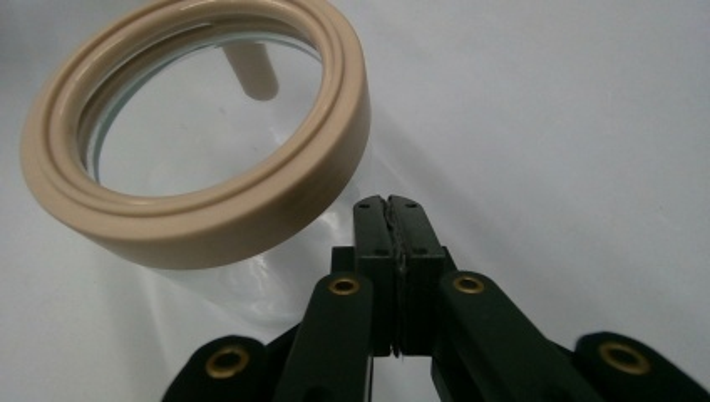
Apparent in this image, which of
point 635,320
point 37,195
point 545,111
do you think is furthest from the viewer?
point 545,111

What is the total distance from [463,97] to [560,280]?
0.333 ft

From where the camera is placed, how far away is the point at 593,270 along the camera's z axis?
0.472ft

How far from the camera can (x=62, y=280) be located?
0.163 meters

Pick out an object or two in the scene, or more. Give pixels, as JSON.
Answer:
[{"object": "beige ring", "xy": [252, 201]}]

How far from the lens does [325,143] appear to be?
71 mm

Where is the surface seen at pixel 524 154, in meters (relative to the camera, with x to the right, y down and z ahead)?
(0.081, -0.022, 0.172)

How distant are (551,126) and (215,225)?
171 mm

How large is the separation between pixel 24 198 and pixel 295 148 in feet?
0.645

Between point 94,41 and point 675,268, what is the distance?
21.0 cm

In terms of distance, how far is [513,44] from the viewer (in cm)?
20.7

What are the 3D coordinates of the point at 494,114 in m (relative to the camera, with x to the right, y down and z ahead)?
(0.071, -0.044, 0.185)

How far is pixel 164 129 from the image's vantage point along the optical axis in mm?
201

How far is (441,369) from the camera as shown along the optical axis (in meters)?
0.072

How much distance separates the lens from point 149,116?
0.207m

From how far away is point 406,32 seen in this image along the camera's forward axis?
0.722ft

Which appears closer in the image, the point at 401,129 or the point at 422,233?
the point at 422,233
